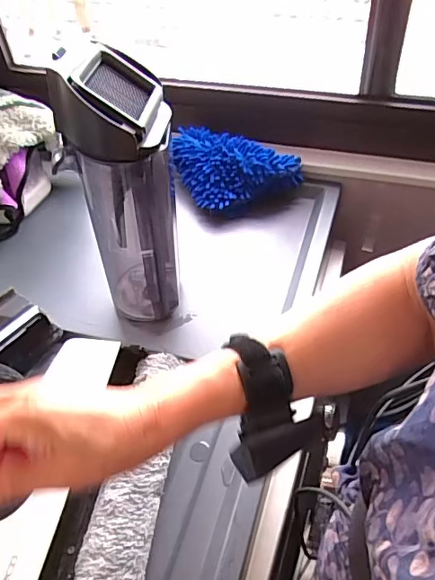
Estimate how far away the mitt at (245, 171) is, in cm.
76.8
